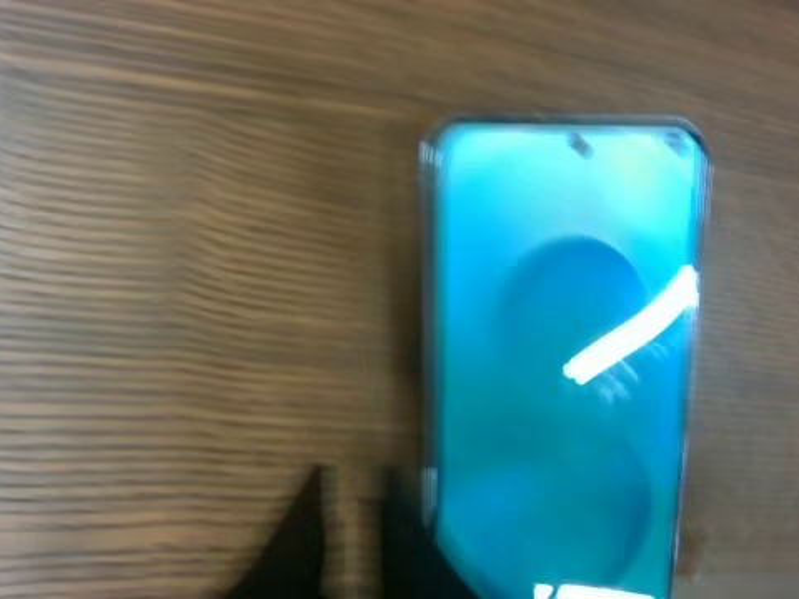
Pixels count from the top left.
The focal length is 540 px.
- the phone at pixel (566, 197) L-R distance from jaws: 4.7 cm right
- tool tip to the phone along axis: 4.7 cm
